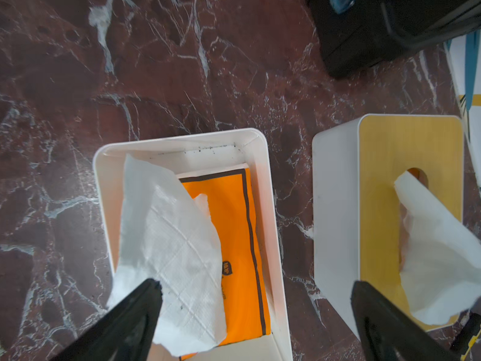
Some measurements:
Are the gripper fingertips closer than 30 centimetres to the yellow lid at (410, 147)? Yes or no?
Yes.
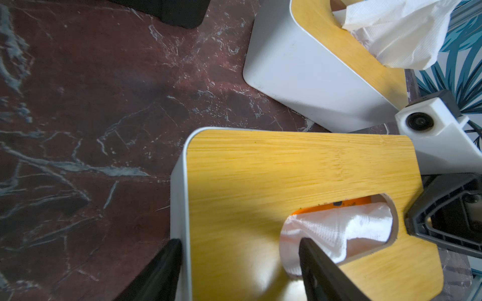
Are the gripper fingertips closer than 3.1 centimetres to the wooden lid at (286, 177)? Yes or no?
No.
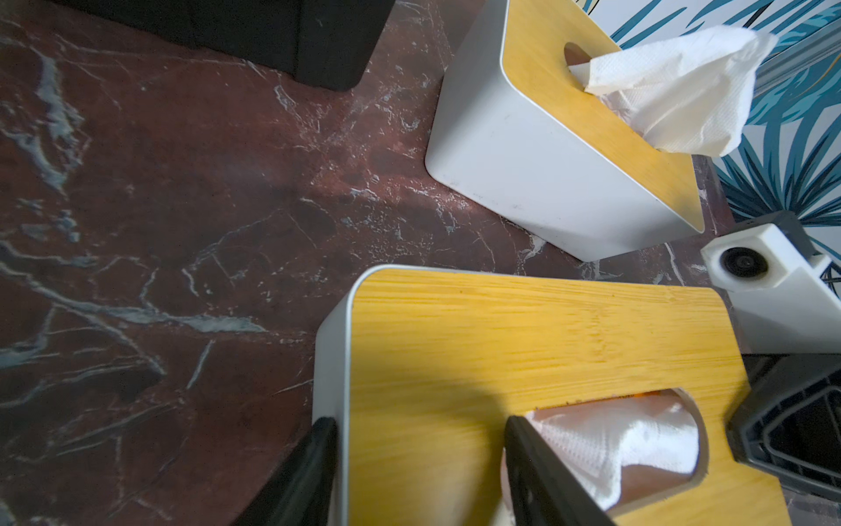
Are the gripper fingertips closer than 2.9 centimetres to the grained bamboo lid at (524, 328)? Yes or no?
No.
